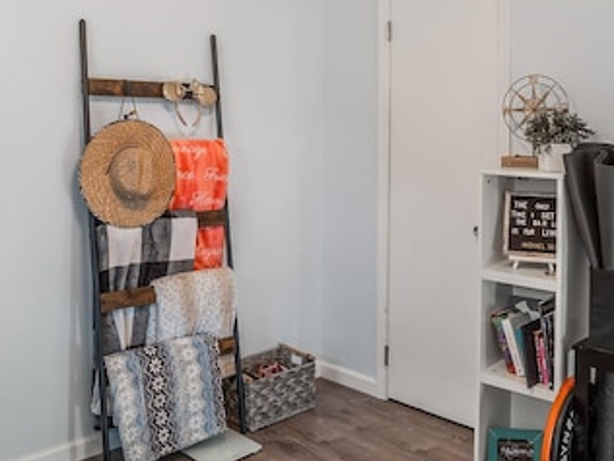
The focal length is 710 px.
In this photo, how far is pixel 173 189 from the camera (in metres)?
3.01

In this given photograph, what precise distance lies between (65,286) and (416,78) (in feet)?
5.99

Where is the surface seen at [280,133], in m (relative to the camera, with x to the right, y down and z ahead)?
(-0.13, -0.51, 3.69)

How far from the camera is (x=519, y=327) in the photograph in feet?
9.06

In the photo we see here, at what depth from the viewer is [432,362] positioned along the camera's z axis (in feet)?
11.4

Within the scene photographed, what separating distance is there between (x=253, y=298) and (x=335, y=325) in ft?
1.70

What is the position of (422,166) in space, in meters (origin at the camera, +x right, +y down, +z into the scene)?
(0.56, -0.31, 3.38)

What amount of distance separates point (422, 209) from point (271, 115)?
912mm

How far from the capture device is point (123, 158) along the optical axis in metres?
2.84

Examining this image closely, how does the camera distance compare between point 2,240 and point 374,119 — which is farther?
point 374,119

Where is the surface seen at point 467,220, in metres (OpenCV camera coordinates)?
(0.74, -0.05, 3.24)

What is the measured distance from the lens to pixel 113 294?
2.89 metres

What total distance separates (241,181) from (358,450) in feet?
4.51

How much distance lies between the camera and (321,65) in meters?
3.82

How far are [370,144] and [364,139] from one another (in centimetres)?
5

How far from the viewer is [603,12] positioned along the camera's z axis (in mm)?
2703

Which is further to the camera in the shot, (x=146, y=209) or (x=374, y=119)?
(x=374, y=119)

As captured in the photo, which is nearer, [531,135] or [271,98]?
[531,135]

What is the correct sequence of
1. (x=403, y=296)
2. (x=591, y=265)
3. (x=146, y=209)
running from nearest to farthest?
1. (x=591, y=265)
2. (x=146, y=209)
3. (x=403, y=296)

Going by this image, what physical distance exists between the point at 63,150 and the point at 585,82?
2103 millimetres

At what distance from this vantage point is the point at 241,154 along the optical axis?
11.6 ft

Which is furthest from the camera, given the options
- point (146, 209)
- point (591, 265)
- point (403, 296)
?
point (403, 296)

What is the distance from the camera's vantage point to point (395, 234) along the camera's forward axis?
355cm
